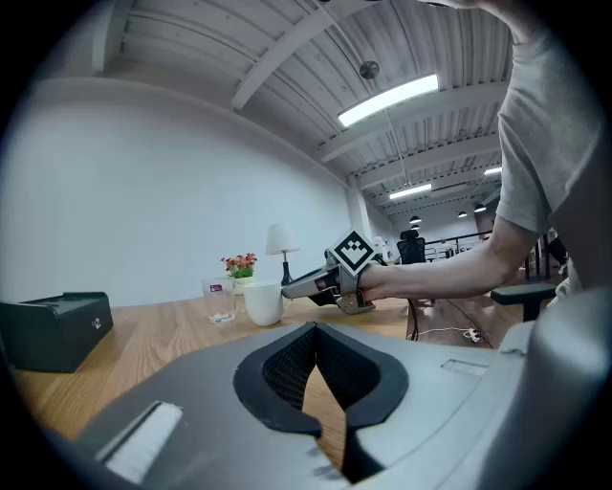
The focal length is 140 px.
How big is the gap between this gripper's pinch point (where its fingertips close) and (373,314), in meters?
0.191

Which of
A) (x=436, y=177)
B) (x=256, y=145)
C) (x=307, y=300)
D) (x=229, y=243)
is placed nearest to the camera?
(x=307, y=300)

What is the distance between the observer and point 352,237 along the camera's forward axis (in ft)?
0.803

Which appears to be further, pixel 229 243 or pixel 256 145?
pixel 256 145

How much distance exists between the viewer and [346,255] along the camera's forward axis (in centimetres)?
23.8

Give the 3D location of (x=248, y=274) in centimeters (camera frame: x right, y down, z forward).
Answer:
(-29.3, 13.8, 66.7)

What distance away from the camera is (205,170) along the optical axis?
105.8 centimetres

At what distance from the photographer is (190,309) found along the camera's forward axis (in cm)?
36.8

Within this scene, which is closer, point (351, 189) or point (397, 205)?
point (351, 189)

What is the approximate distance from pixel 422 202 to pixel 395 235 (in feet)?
4.636

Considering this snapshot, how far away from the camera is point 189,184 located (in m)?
0.962

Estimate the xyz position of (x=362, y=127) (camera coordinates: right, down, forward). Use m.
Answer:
(0.800, -1.732, 1.690)

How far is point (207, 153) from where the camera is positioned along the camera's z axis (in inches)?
42.29

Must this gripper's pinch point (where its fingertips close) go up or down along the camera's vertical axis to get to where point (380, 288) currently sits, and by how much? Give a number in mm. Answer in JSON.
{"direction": "down", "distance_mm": 25}

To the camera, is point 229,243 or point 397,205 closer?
point 229,243

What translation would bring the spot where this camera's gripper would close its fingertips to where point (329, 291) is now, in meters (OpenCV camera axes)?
(0.037, 0.043, 0.184)

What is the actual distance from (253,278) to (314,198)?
1.744 m

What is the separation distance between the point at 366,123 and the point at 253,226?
212.9 centimetres

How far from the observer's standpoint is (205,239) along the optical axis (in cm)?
104.7

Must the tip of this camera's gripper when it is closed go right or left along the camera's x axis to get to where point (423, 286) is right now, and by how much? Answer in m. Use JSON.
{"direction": "right", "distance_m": 0.197}

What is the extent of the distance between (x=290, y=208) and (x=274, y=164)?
24.00 inches

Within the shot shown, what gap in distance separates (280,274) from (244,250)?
0.489 metres

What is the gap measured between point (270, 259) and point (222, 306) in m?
1.230

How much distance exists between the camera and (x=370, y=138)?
1737mm

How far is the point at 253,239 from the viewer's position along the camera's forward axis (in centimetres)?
138.2

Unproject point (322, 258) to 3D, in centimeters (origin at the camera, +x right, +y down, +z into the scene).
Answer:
(21.5, 19.2, 211.6)

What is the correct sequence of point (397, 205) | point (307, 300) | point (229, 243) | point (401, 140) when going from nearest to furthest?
point (307, 300) < point (229, 243) < point (401, 140) < point (397, 205)
